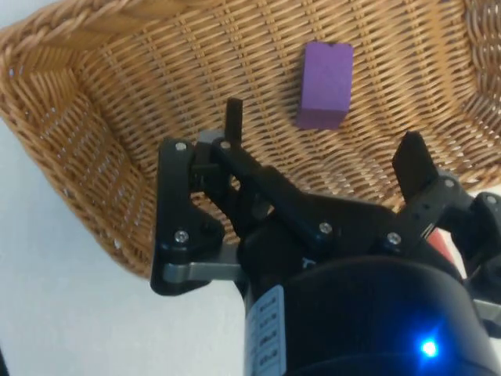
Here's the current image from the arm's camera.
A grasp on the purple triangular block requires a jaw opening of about 3.1 cm.
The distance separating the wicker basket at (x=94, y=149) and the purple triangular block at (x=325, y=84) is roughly 15.7 cm.
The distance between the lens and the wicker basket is 31.9 cm.
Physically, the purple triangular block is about 5.6 cm in length.
